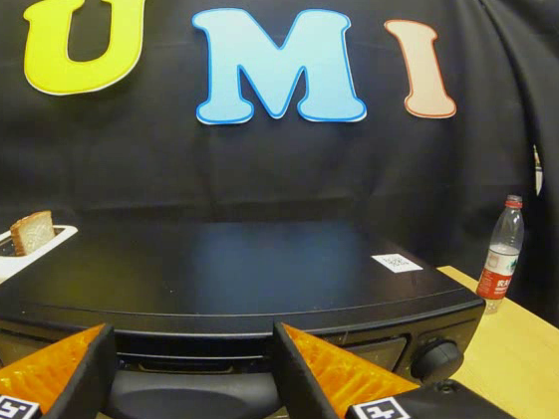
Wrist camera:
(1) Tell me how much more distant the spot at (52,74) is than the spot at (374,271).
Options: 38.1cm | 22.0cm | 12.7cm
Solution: 22.0cm
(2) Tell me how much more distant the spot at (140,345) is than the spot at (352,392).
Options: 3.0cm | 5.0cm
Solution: 5.0cm
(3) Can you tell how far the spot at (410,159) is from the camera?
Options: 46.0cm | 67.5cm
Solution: 67.5cm
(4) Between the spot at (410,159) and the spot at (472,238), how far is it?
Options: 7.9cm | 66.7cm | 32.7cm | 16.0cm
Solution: 32.7cm
